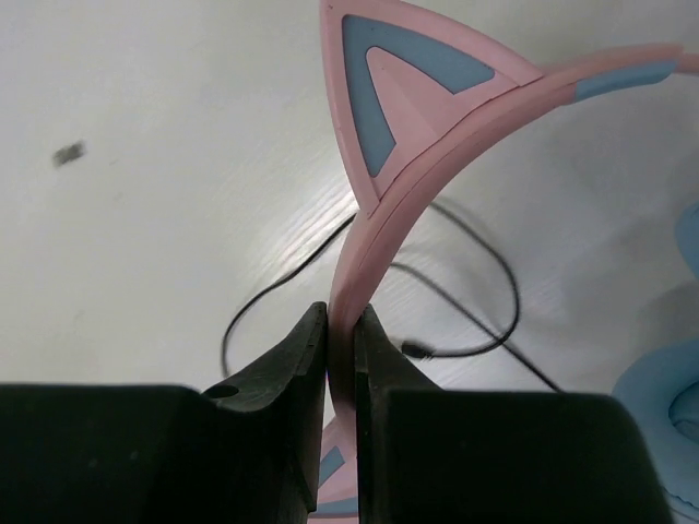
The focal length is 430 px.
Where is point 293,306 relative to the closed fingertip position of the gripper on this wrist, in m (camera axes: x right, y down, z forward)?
(-0.039, 0.013, 0.140)

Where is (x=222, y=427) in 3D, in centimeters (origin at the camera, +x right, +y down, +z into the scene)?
(-1.2, 1.5, 3.8)

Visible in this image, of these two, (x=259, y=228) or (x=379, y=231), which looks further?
(x=259, y=228)

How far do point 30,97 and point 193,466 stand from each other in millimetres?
370

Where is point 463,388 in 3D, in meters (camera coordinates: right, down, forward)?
(0.066, 0.082, 0.271)

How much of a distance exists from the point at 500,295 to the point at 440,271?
37mm

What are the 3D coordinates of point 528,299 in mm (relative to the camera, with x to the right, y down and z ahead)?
(96, 23, 243)

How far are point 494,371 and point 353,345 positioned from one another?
0.19m

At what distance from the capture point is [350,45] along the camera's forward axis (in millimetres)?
94

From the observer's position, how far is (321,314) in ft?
0.42

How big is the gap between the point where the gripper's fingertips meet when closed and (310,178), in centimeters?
13.1

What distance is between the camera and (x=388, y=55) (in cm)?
9.5

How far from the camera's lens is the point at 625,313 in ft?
0.76

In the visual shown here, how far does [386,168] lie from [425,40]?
0.03 metres

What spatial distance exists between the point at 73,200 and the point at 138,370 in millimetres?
143

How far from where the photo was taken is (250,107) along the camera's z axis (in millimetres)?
256

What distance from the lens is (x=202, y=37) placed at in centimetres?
25.2

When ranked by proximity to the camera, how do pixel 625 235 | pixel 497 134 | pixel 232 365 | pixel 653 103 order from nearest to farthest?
pixel 497 134, pixel 653 103, pixel 625 235, pixel 232 365

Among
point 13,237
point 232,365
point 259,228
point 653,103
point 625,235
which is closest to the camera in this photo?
point 653,103

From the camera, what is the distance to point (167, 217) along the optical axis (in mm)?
297

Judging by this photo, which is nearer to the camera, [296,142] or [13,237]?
[296,142]

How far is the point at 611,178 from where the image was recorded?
21.3 centimetres

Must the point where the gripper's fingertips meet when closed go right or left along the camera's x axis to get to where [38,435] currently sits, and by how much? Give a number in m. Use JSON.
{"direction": "left", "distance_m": 0.018}

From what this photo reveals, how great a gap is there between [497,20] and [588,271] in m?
0.14

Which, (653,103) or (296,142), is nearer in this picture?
(653,103)

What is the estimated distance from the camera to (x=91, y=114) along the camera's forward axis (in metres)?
0.29

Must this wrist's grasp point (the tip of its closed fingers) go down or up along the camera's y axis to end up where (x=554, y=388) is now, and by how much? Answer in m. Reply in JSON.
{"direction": "down", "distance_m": 0.058}
